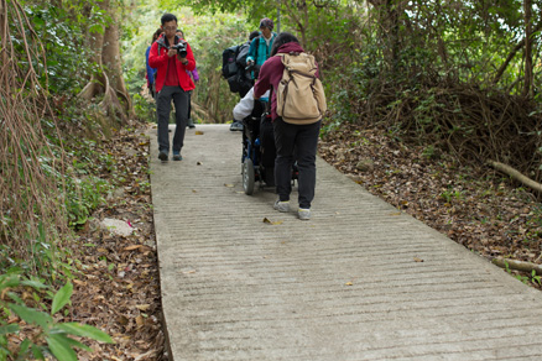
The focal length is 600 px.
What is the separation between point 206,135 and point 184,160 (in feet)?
7.36

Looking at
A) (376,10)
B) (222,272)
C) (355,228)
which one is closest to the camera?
(222,272)

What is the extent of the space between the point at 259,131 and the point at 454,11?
5024 mm

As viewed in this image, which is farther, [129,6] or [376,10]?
[129,6]

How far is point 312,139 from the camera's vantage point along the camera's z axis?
6.36 metres

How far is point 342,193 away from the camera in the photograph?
7.65 m

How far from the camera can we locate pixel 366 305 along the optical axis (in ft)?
14.2

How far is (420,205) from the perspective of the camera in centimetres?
733

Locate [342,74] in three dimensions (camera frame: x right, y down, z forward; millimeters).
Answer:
(1444, -2148, 12177)

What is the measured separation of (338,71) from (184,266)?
8.45 metres

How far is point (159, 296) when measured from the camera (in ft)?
15.7

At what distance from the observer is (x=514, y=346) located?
3.75 metres

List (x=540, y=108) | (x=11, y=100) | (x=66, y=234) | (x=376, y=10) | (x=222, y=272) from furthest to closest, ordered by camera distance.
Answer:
(x=376, y=10) > (x=540, y=108) > (x=222, y=272) > (x=66, y=234) > (x=11, y=100)

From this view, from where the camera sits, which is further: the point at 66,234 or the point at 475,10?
the point at 475,10

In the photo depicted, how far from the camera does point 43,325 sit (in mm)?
2600

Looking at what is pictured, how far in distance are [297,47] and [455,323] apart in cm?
344

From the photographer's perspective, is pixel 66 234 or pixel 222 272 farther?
pixel 222 272

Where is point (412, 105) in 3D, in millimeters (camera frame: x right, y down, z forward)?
(2455, -1299, 10409)

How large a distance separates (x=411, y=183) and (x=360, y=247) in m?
2.88

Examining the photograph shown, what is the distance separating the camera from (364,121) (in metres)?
10.9

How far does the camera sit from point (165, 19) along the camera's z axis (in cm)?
795

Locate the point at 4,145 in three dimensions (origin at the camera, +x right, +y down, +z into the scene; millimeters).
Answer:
(-1451, -193, 3296)

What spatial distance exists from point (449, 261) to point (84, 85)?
7.36 meters
